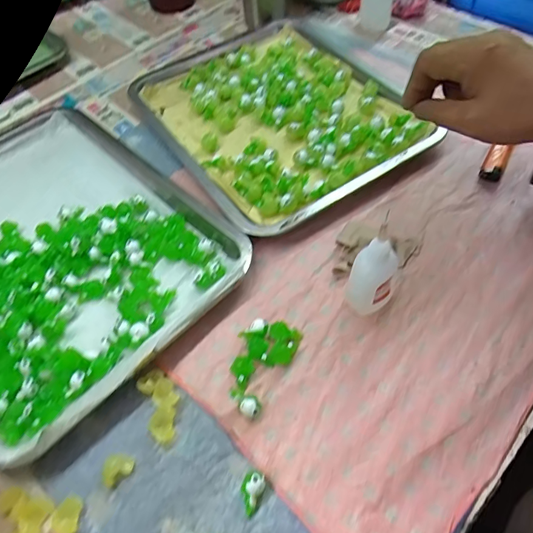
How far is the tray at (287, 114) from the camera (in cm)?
48.2
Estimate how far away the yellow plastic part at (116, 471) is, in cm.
29.8
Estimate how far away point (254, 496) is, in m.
0.28
